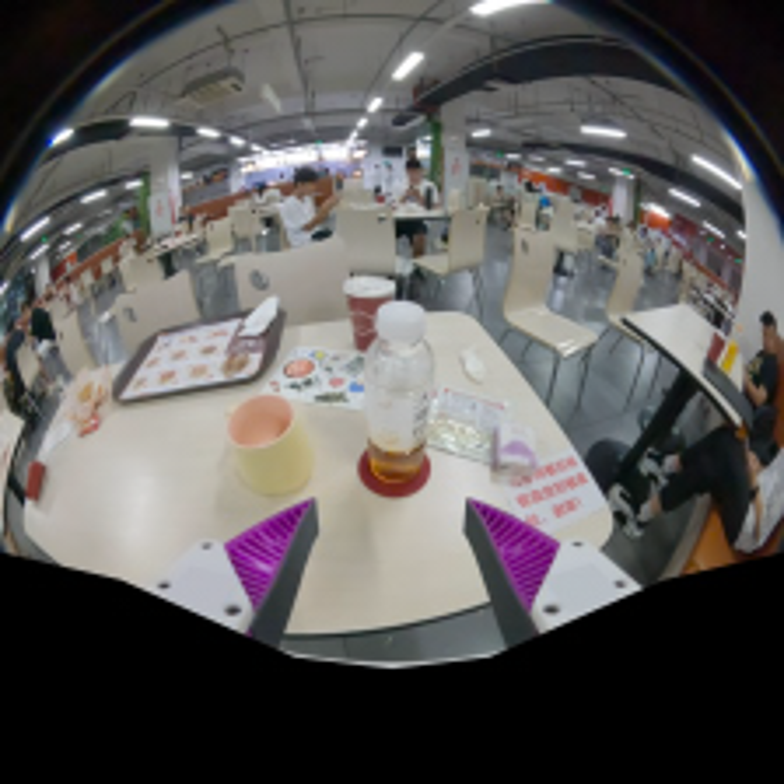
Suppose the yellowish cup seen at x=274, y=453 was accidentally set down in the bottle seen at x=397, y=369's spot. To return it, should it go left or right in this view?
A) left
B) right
A)
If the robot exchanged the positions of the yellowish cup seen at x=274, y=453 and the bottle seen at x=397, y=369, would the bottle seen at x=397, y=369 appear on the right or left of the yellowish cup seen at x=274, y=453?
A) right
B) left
B)
